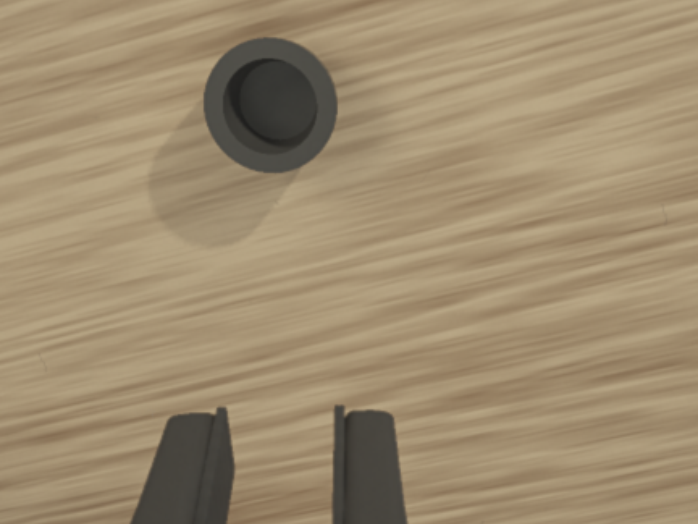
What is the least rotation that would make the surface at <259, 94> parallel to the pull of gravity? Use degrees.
90
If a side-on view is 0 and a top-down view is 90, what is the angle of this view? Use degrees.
71
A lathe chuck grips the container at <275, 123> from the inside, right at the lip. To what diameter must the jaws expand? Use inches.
1
